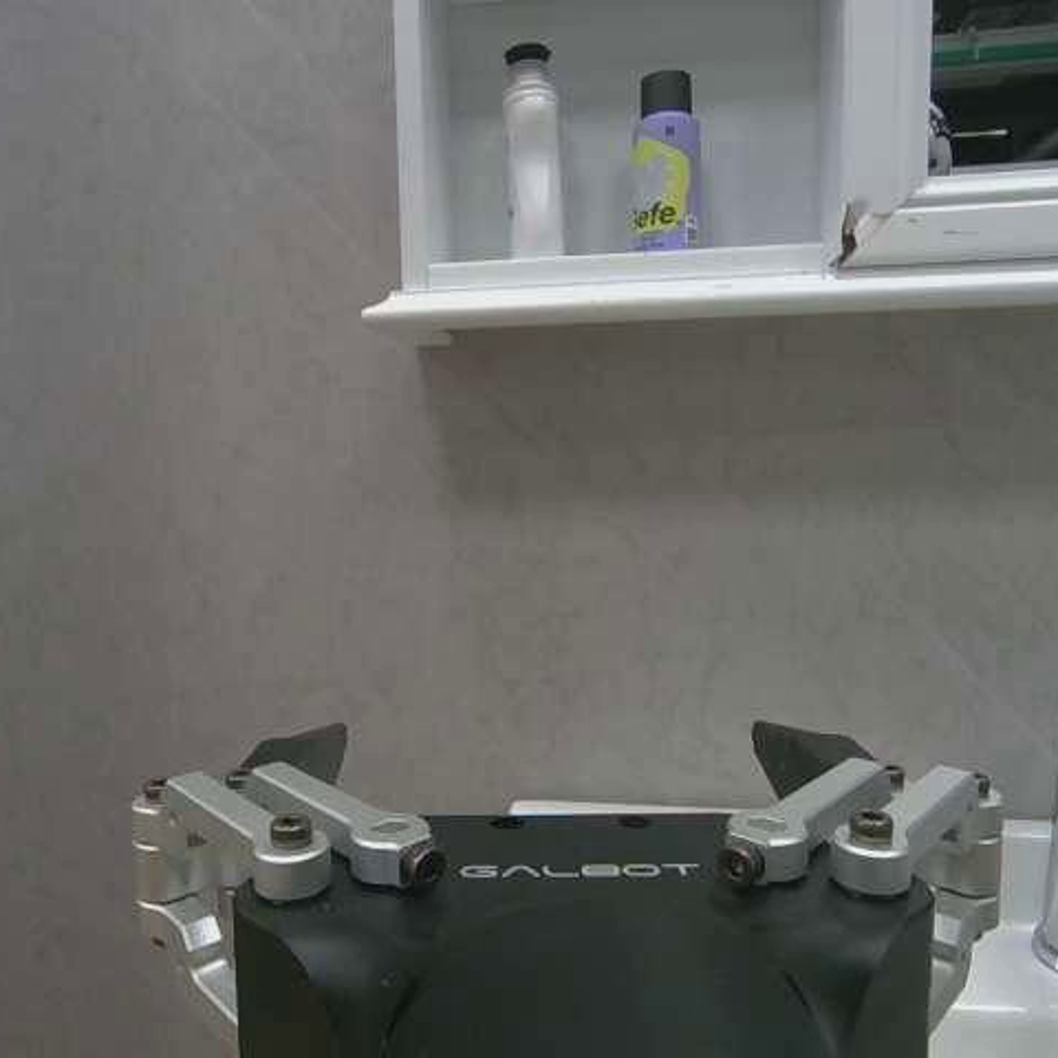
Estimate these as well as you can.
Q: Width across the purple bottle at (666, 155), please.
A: 4 cm
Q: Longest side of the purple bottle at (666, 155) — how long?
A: 11 cm
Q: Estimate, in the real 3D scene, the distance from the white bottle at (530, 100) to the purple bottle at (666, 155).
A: 10 cm
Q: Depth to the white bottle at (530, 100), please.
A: 55 cm
